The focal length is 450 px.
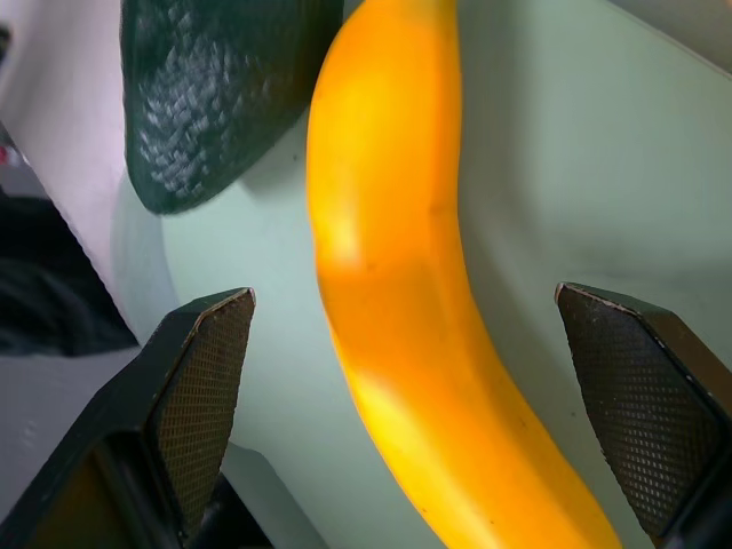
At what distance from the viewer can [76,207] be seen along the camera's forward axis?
218 mm

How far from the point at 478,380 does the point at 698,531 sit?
4.8cm

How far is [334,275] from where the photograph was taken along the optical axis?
0.108 metres

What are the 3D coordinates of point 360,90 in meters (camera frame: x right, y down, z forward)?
(0.000, -0.042, 0.103)

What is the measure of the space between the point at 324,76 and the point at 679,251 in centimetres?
9.7

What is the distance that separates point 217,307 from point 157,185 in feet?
0.211

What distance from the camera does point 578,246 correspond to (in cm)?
11.8

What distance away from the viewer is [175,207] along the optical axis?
0.435 ft

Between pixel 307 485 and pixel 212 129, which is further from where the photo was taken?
pixel 307 485

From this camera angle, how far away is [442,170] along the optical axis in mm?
107

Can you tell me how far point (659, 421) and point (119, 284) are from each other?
7.96 inches

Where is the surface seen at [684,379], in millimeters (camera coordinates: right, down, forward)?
(47, 15, 64)

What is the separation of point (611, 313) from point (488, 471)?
46 mm

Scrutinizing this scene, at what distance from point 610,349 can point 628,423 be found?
1.3cm

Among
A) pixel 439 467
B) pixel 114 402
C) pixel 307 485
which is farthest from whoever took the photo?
pixel 307 485

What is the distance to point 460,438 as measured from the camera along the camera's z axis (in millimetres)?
102

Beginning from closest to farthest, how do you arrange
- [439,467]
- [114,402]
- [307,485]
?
[114,402], [439,467], [307,485]

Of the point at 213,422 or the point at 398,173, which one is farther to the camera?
the point at 398,173

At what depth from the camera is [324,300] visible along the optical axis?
0.368 ft

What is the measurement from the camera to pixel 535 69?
12.0 cm

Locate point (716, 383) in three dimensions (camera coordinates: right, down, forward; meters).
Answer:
(0.050, 0.015, 0.062)

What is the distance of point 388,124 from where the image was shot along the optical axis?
4.03 inches

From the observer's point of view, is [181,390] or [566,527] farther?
[566,527]
